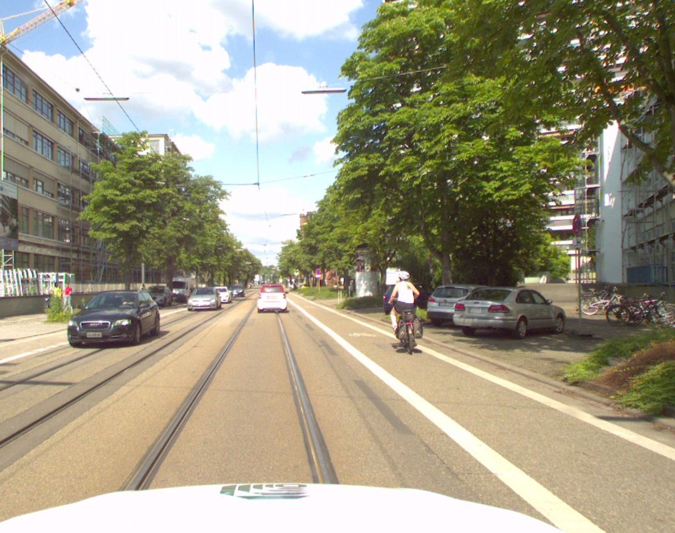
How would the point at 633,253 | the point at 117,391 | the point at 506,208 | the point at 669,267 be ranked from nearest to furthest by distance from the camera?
1. the point at 117,391
2. the point at 506,208
3. the point at 669,267
4. the point at 633,253

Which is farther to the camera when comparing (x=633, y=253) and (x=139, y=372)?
(x=633, y=253)

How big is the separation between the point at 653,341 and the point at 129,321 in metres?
10.7

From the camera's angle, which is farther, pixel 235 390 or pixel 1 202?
pixel 1 202

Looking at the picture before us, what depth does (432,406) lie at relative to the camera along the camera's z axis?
679 centimetres

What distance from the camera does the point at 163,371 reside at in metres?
8.96

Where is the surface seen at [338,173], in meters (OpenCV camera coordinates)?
(-0.14, -3.84, 22.63)

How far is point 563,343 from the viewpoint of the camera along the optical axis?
14.4 metres

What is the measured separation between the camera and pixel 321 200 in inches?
2223

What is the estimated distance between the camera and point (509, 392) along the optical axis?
7.96 m

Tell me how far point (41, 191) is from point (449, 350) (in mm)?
48575

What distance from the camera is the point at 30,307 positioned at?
2655cm

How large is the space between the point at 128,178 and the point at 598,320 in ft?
83.1

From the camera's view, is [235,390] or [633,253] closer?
[235,390]

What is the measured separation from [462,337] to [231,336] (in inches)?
262

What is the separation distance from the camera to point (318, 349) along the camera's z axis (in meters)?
12.3

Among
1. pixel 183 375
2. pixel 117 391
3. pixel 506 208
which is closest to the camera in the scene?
pixel 117 391

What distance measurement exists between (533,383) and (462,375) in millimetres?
1091

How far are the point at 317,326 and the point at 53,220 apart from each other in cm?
4337

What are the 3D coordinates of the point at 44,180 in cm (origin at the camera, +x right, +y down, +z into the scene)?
(-2911, -846, 4877)

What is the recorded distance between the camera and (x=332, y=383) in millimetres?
8236

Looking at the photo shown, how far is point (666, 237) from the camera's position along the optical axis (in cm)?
2564

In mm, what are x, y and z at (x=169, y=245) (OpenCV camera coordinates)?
(-13511, -1600, 40646)
